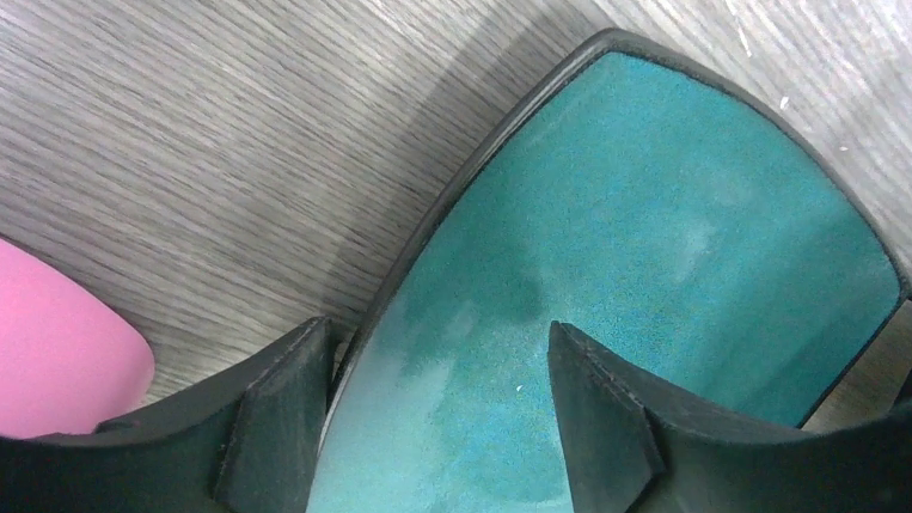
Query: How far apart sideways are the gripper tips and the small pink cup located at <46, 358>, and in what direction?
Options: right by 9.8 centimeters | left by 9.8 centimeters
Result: left by 9.8 centimeters
